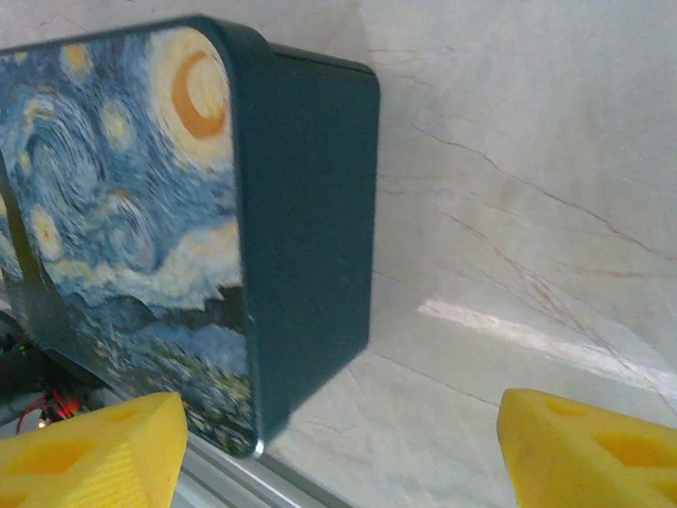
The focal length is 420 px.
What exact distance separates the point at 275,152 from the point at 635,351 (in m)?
0.12

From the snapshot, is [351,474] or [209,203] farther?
[351,474]

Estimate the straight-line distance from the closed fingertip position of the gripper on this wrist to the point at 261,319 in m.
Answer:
0.04

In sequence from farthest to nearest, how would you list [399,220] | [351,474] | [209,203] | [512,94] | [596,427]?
[351,474]
[399,220]
[512,94]
[209,203]
[596,427]

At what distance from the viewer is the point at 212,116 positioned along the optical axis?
99mm

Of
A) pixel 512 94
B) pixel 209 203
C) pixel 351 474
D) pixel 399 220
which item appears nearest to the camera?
pixel 209 203

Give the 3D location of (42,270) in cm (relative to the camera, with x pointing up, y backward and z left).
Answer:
(-0.7, -17.9, 12.6)

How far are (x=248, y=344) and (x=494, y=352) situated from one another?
9.3cm

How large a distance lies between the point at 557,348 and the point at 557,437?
83 millimetres

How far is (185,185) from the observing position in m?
0.11

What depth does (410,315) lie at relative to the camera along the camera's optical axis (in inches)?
6.71

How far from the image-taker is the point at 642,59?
0.362 feet

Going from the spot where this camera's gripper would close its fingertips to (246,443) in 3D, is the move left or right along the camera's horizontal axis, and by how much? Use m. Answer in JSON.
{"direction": "left", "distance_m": 0.028}

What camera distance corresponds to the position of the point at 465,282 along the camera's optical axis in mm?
154

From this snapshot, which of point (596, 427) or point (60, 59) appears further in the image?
point (60, 59)

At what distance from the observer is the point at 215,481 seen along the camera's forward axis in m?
0.29

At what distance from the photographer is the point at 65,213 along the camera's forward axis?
0.501 feet

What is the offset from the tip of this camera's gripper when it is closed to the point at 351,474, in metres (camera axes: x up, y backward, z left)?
(-0.079, -0.122, -0.008)

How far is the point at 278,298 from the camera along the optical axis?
12.0 cm

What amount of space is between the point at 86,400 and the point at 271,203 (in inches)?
14.54

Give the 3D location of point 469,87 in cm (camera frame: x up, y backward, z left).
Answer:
(5.5, -13.6, -4.5)

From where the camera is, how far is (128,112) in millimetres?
116

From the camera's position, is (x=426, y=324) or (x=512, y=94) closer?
(x=512, y=94)

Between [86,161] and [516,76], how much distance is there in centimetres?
14.0

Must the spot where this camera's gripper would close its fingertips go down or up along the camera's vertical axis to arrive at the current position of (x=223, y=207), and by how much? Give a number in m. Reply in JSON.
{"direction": "up", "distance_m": 0.047}

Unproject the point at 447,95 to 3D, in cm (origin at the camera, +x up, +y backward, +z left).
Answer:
(5.4, -14.0, -3.9)

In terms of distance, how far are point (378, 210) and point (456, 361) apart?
6.8 cm
